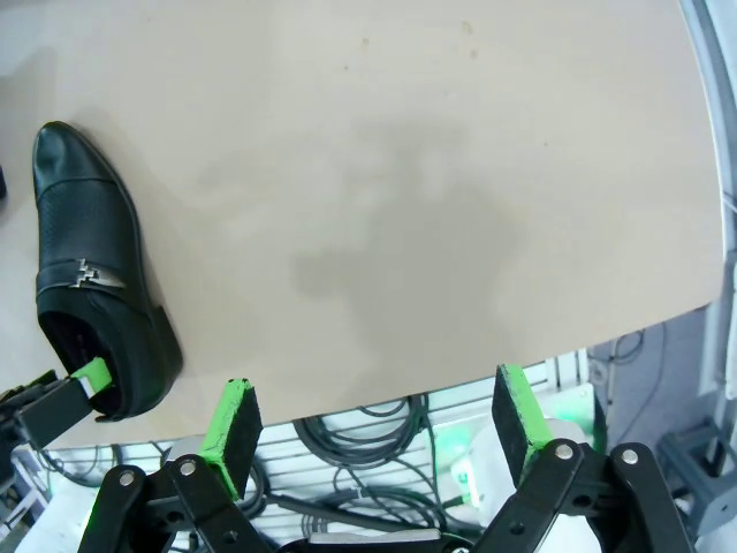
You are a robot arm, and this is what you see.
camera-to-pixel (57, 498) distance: 573 millimeters
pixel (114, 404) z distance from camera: 286 millimeters
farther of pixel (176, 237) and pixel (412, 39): Pixel (176, 237)
